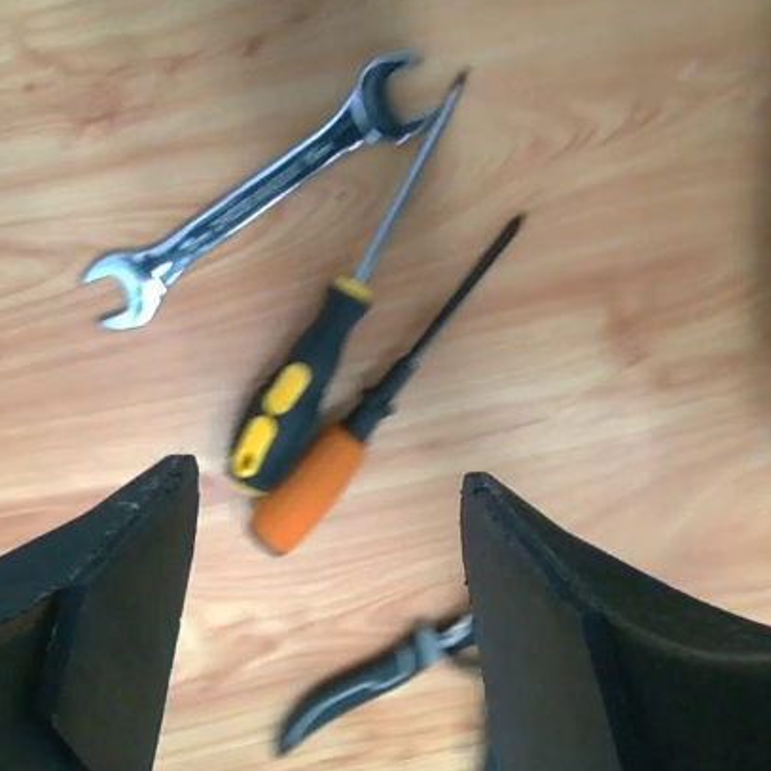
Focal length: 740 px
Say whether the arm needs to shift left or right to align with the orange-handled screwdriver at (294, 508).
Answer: For the orange-handled screwdriver at (294, 508), it's left.
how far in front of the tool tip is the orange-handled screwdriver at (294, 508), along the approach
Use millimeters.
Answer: 87 mm or so.
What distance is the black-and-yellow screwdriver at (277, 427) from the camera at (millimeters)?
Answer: The camera is 314 mm from the black-and-yellow screwdriver at (277, 427).
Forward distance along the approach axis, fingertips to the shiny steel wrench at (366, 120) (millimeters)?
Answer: That'd be 201 mm.
